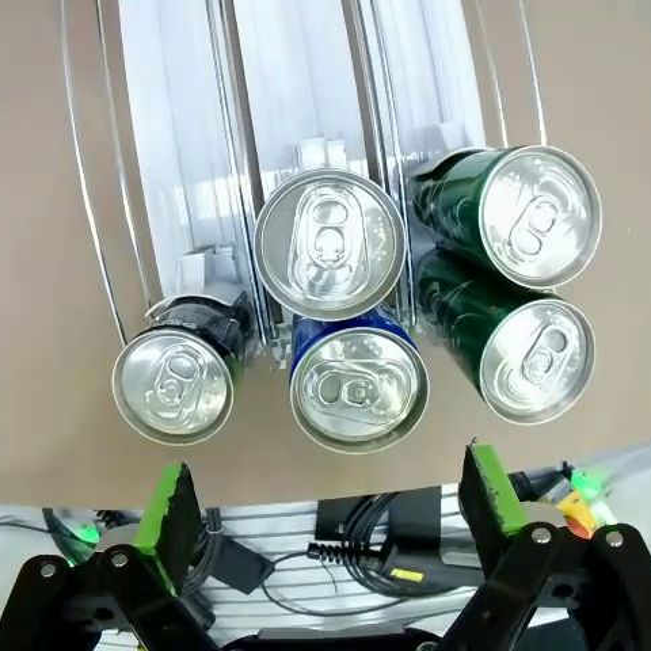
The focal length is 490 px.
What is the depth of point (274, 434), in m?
0.343
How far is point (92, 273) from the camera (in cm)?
31.0
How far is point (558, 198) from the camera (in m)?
0.153
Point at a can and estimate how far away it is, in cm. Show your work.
Position in the image: (328, 229)
Edge pixels: (329, 170), (329, 320)
Apparent size = 320 - 170 = 150 px
Physical size ≈ 5.1 cm
Distance = focal length × physical size / apparent size = 490 × 5.1 / 150 = 16.7 cm
